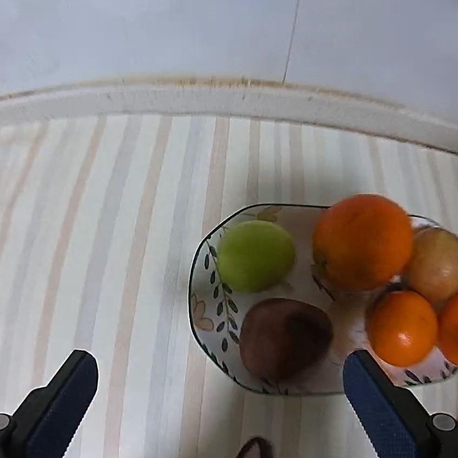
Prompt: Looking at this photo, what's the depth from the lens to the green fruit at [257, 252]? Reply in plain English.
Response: The green fruit at [257, 252] appears at a camera distance of 0.238 metres.

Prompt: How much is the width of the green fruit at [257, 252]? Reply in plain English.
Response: The real width of the green fruit at [257, 252] is roughly 0.059 metres.

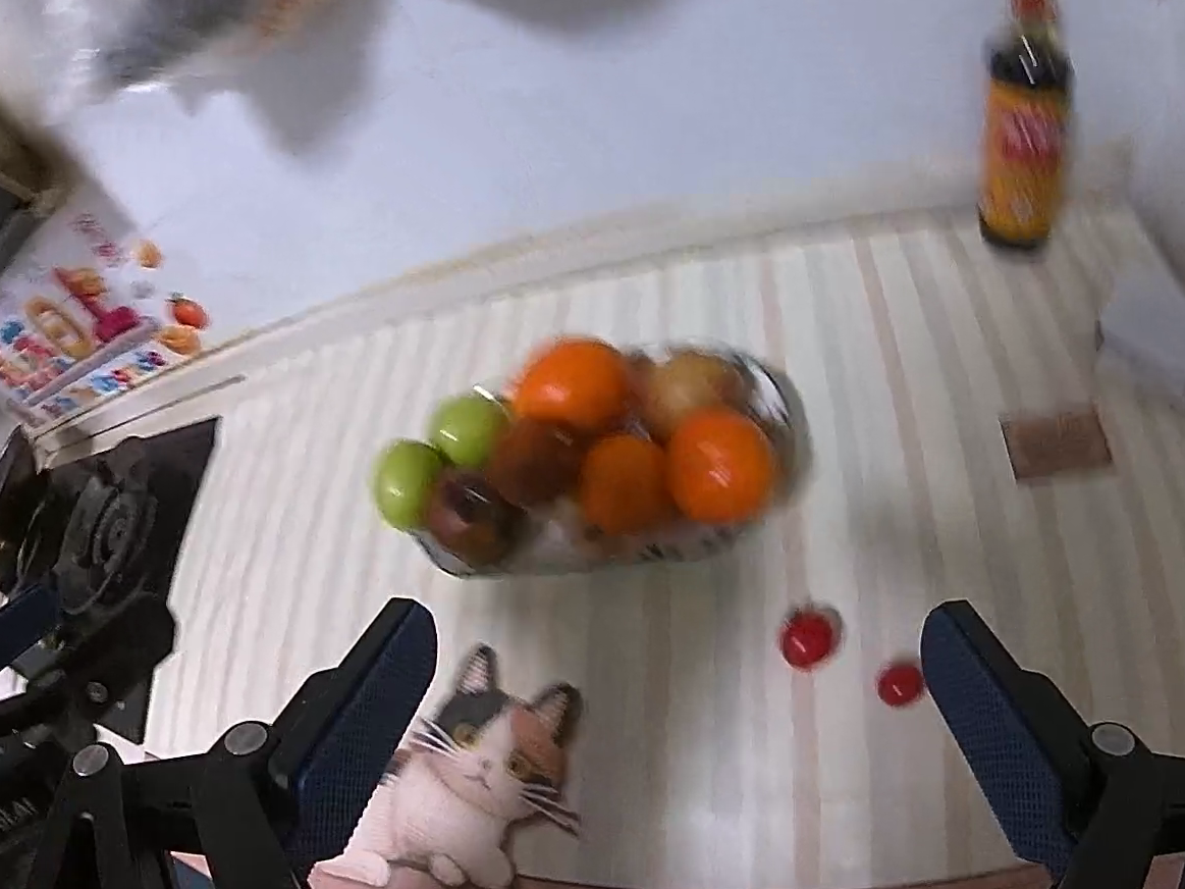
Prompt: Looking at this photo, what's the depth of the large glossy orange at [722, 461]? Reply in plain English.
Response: The large glossy orange at [722, 461] appears at a camera distance of 0.338 metres.

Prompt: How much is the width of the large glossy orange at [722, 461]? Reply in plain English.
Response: The real width of the large glossy orange at [722, 461] is roughly 0.061 metres.

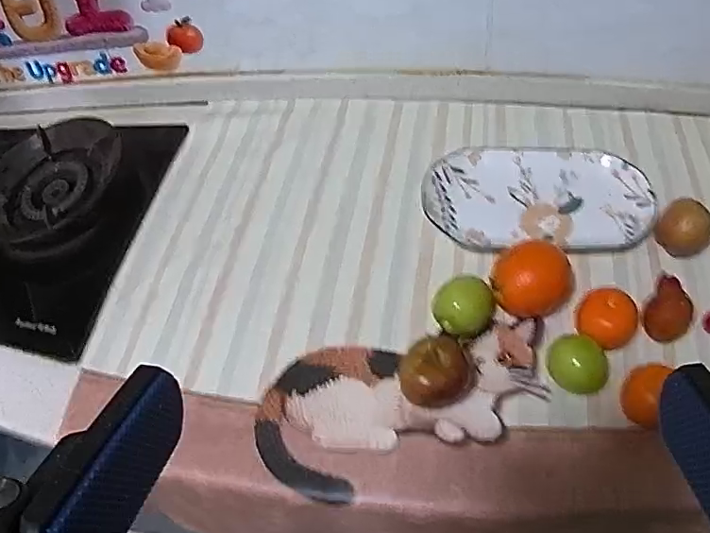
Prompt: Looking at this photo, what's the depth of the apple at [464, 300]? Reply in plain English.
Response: The apple at [464, 300] appears at a camera distance of 0.554 metres.

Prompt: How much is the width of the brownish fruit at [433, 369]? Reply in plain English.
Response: The real width of the brownish fruit at [433, 369] is roughly 0.064 metres.

